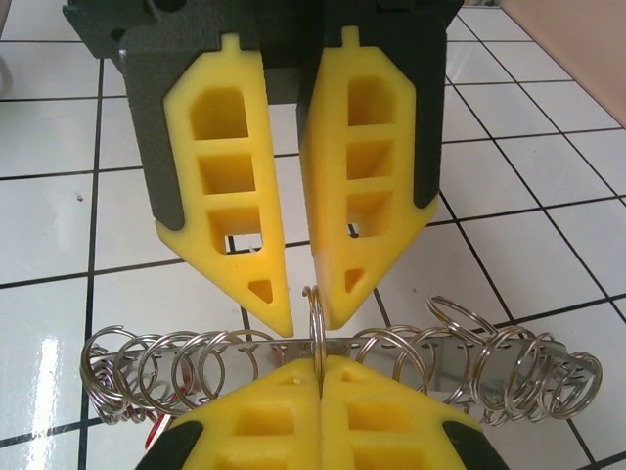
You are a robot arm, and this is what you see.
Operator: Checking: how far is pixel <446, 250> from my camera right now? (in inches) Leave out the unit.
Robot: 13.0
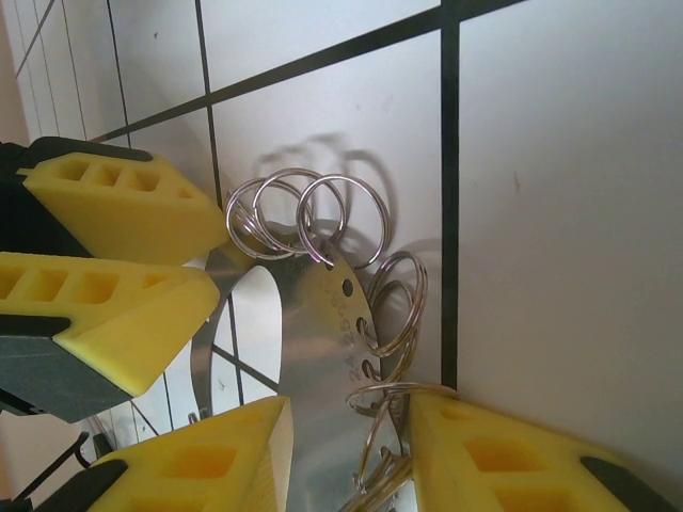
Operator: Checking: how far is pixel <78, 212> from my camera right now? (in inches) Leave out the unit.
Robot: 5.4
